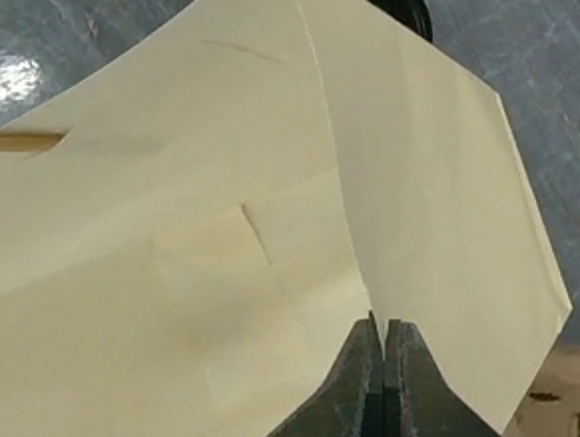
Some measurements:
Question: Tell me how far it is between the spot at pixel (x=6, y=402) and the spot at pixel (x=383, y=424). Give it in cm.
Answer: 38 centimetres

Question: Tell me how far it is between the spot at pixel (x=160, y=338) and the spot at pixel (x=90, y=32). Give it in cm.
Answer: 17 centimetres

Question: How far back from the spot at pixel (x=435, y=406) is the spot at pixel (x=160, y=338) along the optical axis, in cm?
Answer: 35 centimetres

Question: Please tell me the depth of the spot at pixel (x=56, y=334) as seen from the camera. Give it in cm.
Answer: 44 centimetres

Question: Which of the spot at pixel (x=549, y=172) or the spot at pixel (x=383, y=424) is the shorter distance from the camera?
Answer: the spot at pixel (x=383, y=424)

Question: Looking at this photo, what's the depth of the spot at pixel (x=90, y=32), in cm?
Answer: 45 centimetres

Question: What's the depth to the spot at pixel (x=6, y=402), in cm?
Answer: 44 centimetres

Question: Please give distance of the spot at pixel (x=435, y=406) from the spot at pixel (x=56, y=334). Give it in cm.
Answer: 37 centimetres

